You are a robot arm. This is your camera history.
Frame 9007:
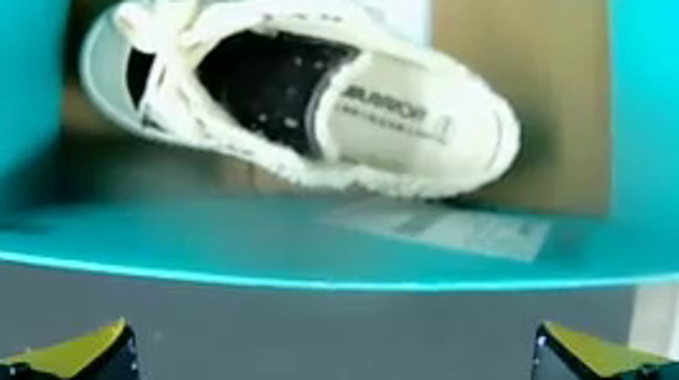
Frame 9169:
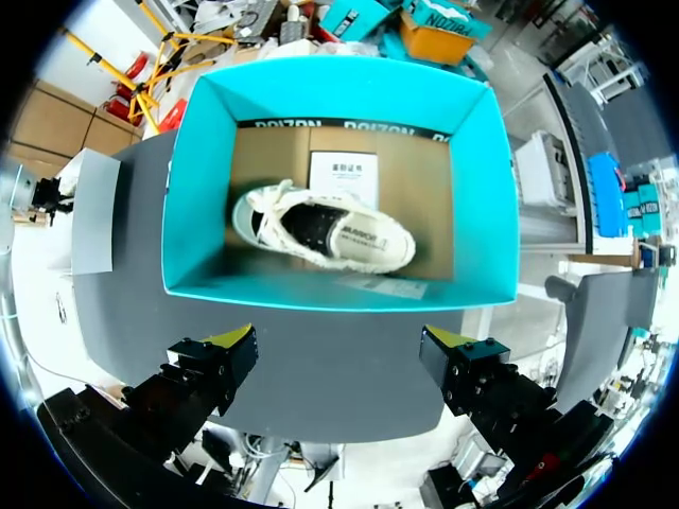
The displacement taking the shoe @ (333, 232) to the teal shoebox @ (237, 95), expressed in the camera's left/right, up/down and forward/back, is 145 millimeters left, 209 millimeters up and 13 millimeters back.
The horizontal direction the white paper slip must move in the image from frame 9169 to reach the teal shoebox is left.
